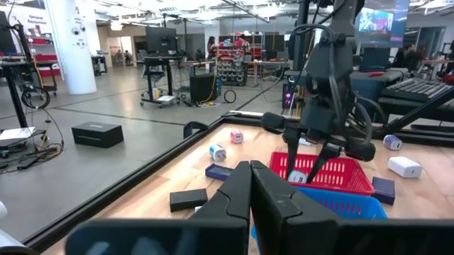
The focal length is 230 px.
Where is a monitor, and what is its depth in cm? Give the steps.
Position in the image: (161, 35)
Endpoints: (146, 40), (175, 40)
Span in the image = 175 - 146 = 29 px
Real span ~ 46.6 cm
Distance from the camera = focal length * real span / span in the image = 230 * 46.6 / 29 = 369.6 cm
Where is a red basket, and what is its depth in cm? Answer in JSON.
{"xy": [341, 177], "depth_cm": 42.9}
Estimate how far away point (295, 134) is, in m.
0.392
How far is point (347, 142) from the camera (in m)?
0.369
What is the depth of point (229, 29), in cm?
491.0
